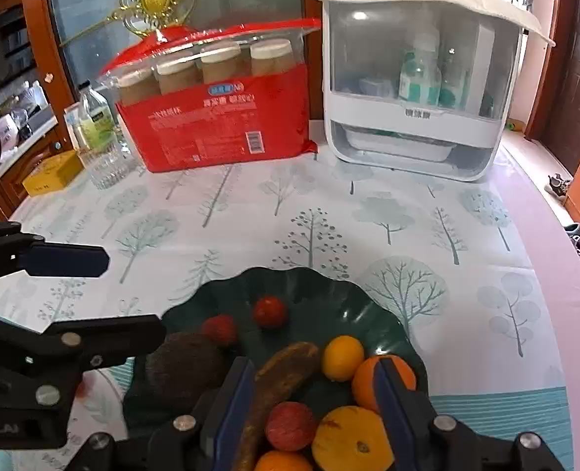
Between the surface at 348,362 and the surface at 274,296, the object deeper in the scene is the surface at 274,296.
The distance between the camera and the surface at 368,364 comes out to 19 cm.
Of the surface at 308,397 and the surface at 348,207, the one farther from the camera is the surface at 348,207.
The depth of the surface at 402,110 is 34 cm.
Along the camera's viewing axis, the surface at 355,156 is 43 cm out.
